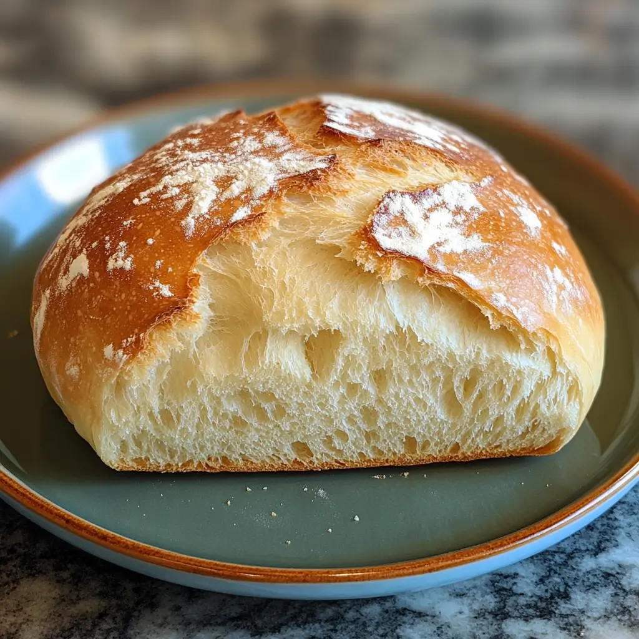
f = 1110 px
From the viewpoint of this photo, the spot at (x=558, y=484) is 32.9 centimeters away.
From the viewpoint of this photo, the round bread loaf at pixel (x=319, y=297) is 31.6 centimeters away.
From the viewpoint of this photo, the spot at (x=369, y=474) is 33.7 centimeters away.
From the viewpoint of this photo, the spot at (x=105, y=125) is 45.5 centimeters away.
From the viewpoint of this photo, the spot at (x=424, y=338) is 31.7 centimeters away.
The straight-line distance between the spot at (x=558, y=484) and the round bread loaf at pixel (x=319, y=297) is 9.1 centimeters.
